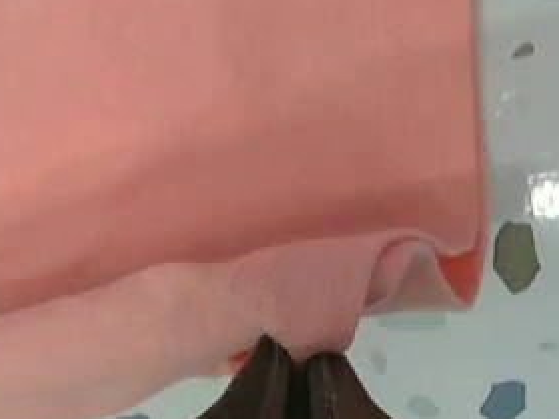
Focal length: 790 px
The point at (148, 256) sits 226mm from the camera.
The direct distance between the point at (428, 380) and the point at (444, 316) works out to 21mm.
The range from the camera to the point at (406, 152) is 205mm.
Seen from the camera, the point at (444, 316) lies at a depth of 220mm.
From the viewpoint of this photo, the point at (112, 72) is 218mm away.
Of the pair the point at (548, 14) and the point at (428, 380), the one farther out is the point at (428, 380).
